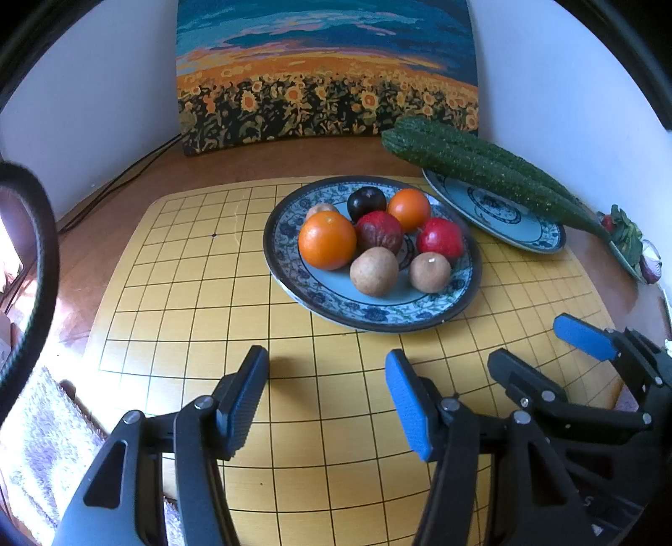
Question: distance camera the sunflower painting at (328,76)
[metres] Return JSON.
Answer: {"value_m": 0.267}

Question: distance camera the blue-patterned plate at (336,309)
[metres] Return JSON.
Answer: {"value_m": 0.131}

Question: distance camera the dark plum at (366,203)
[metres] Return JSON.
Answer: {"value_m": 0.162}

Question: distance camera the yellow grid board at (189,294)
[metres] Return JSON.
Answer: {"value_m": 0.147}

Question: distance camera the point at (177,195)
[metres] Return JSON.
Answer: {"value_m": 0.221}

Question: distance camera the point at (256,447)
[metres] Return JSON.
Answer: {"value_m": 0.096}

